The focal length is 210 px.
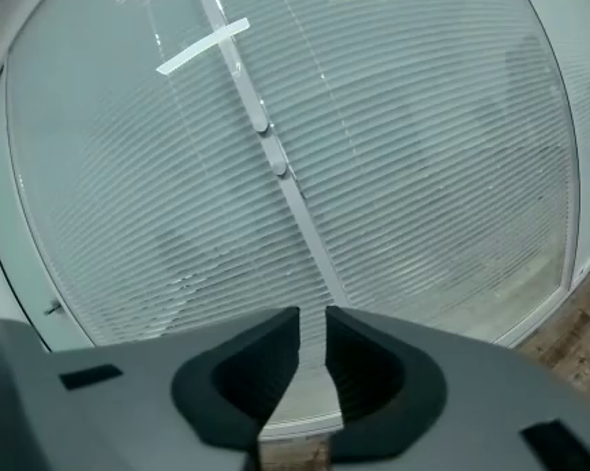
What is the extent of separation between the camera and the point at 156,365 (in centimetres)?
5.4

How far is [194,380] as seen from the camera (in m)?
0.05

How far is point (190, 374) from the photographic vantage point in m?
0.05

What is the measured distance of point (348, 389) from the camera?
91 millimetres

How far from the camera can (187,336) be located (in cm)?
7.8

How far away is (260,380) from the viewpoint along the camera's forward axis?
8.9cm

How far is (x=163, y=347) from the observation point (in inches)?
2.56

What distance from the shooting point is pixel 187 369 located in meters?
0.06

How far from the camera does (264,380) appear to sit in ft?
0.30
